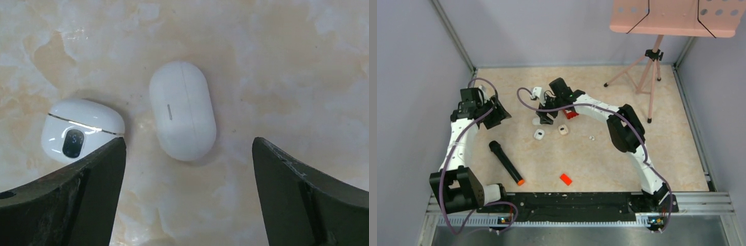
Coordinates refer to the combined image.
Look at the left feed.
Operator: I need the approach-axis distance from the fingertips to the black display located at (80, 136). Tell me briefly.
Robot: 18 mm or so.
Operator: Is the black display located at (80, 136) left or right of the robot hand? Tell me briefly.
Robot: Hmm, left.
Operator: How far should you strafe to line up with the closed white pill-shaped case located at (183, 110)? Tell me briefly.
Robot: My estimate is 4 mm left.
Operator: How far must the jaws travel forward to reach the level of the closed white pill-shaped case located at (183, 110)? Tell me briefly.
Robot: Approximately 30 mm.
